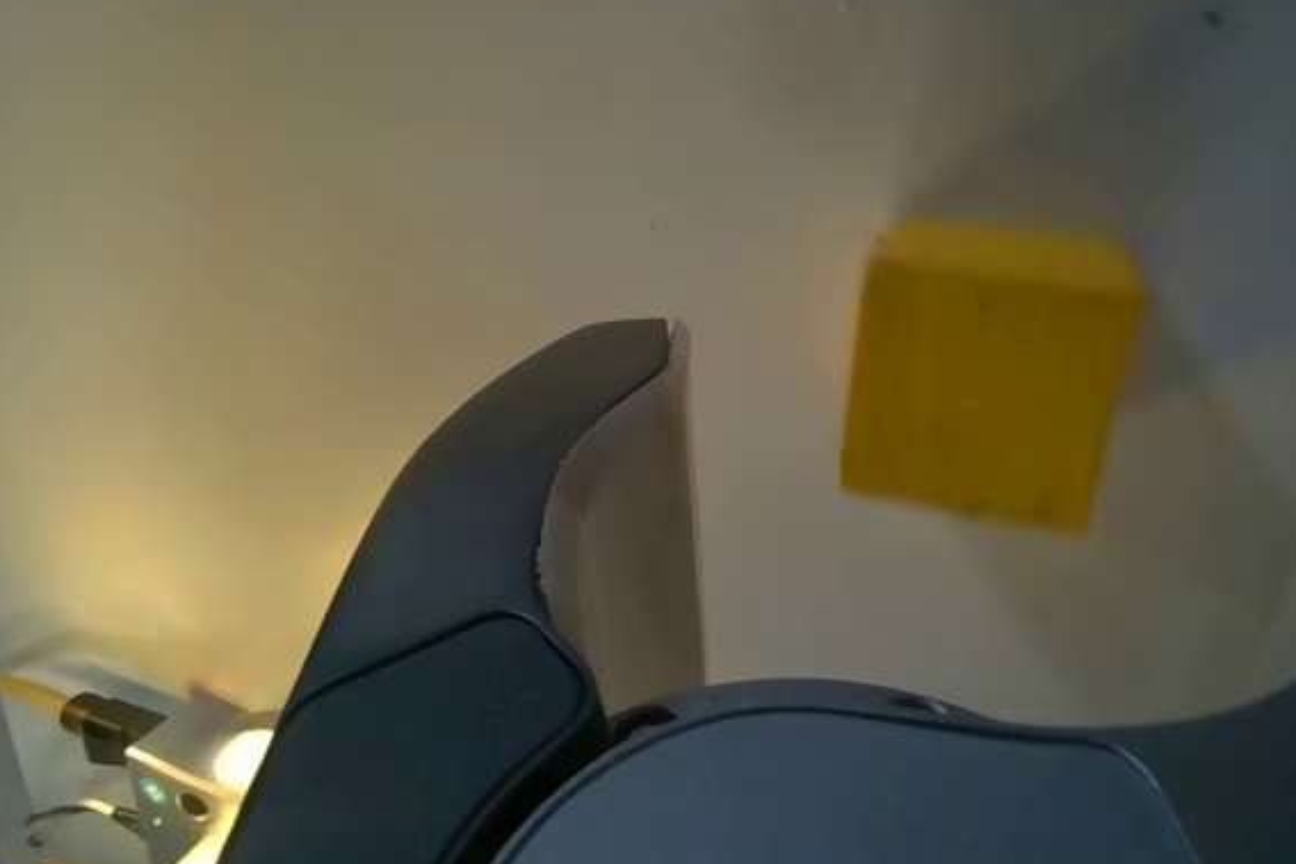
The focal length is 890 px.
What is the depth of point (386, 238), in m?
0.208
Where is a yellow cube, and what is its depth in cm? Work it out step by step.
Position in the image: (993, 345)
Endpoints: (855, 348), (1116, 391)
Size in pixels = sqrt((1116 - 855)**2 + (391 - 348)**2) = 265 px
Physical size ~ 3.8 cm
Depth = focal length * physical size / size in pixels = 890 * 3.8 / 265 = 12.8 cm
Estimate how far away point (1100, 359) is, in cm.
12.9
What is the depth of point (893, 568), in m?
0.197
